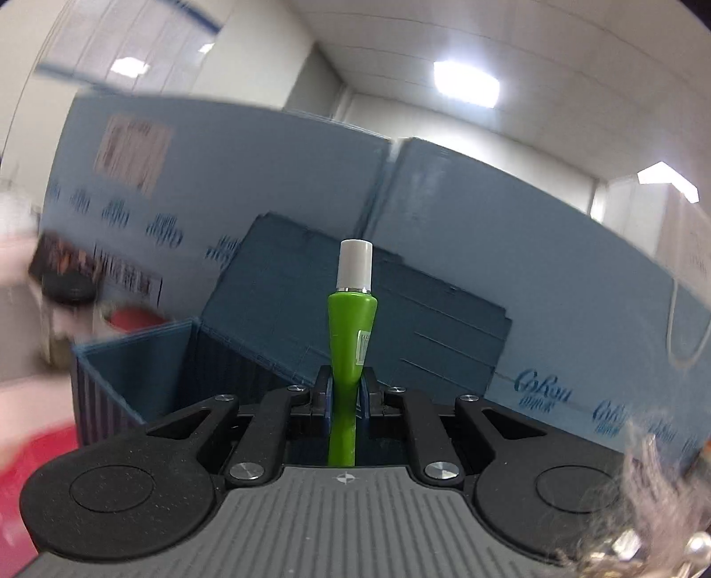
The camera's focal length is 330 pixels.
(1) Which object, point x=392, y=35 or point x=339, y=178, has more distance to the camera?
Solution: point x=392, y=35
(2) Which object, point x=175, y=268 or point x=571, y=318, has more distance to the camera?
Solution: point x=175, y=268
(3) More than 10 cm between the camera and point x=441, y=189?
Solution: Yes
(4) Distance of point x=277, y=293 from camera < 50 cm?
Solution: Yes
(5) If I'm looking through this camera, how far away is point x=315, y=448? Give it in centimeters. Roughly is fine. Just the number.
Solution: 21
(6) Based on this photo, what's the distance between point x=277, y=293 and point x=392, y=35? Give it in centimeters. Roughly is fine. Just the number.
Solution: 310
